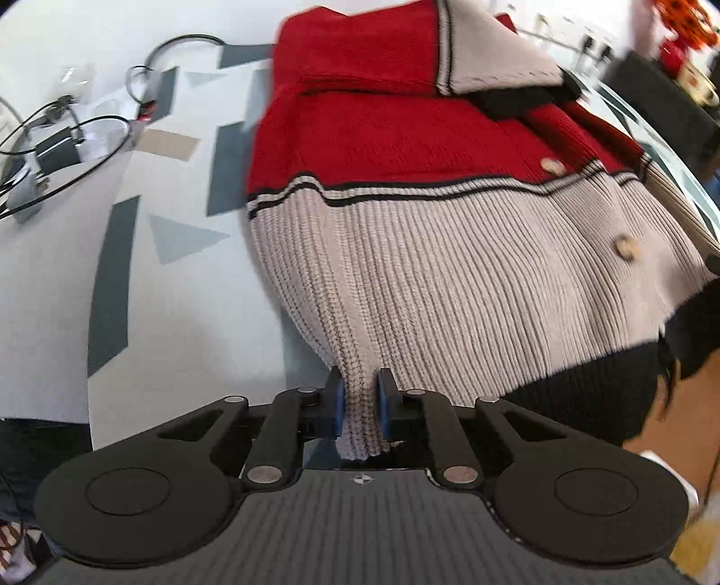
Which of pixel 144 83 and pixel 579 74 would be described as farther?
pixel 579 74

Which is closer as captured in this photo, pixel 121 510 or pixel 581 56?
pixel 121 510

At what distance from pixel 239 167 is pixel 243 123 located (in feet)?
0.24

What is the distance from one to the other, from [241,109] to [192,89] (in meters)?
0.10

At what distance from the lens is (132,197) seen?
0.681 feet

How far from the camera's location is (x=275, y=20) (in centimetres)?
36.1

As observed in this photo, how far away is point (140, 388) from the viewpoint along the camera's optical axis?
0.14 m

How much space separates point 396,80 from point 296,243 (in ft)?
0.73

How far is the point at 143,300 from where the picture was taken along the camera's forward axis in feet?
0.55

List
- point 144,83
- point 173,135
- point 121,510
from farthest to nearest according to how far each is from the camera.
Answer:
point 144,83, point 173,135, point 121,510

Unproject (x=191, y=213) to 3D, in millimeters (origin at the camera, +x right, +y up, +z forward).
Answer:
(-128, 61, 216)

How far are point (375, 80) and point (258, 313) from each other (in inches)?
9.72

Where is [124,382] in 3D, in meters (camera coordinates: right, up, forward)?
(-0.130, -0.046, 0.140)

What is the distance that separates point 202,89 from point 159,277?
0.935ft

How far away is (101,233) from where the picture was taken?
0.18 metres

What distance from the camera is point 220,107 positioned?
0.973 ft

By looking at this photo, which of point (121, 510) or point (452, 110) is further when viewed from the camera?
point (452, 110)

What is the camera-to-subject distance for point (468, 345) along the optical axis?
6.41 inches

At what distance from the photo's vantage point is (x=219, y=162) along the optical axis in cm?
25.1

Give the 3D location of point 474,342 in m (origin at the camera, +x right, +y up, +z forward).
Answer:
(0.056, -0.023, 0.164)

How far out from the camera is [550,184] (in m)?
0.24

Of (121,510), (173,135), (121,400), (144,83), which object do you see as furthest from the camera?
(144,83)

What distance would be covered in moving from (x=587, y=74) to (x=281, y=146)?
2.819 ft
